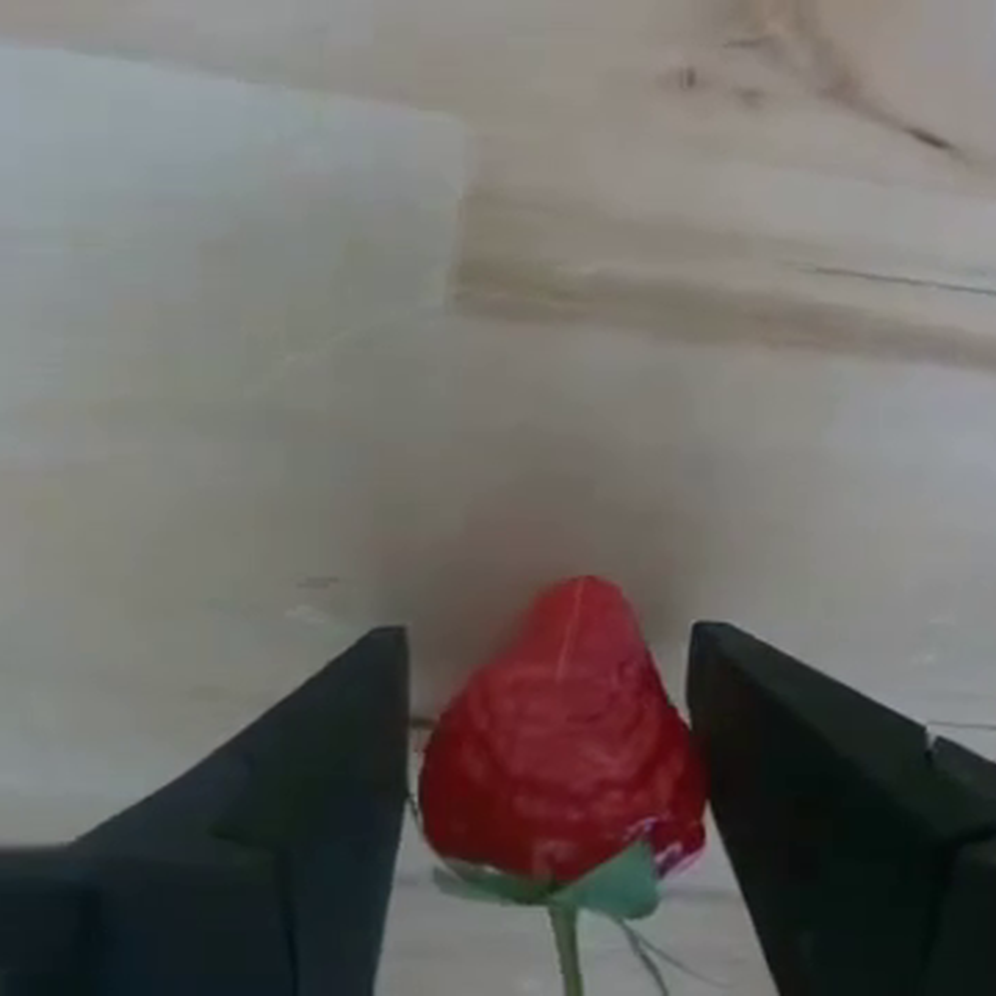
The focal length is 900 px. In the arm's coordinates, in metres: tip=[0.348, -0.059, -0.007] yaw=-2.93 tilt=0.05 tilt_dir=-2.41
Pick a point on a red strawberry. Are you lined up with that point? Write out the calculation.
Red strawberry: at (563, 734)
Spot straight below the gripper: (553, 657)
Error right in the picture ≈ -0.002 m
Error up in the picture ≈ 0.000 m
Picture right, in the arm's axes = (cos(yaw), sin(yaw)) = (cos(-2.93), sin(-2.93)) = (-0.978, -0.210)
Picture up, in the arm's axes = (-sin(yaw), cos(yaw)) = (0.210, -0.978)
Move = error right × picture right + error up × picture up = -0.002 × (-0.978, -0.210) + 0.000 × (0.210, -0.978) = (0.002, 0.000) m
Target = tip + move = (0.348, -0.059) + (0.002, 0.000) = (0.350, -0.059) m
Length of the move = √(0.002² + 0.000²) = 0.002 m
Lined up (within 0.02 m)? 0.002 < 0.02, so yes
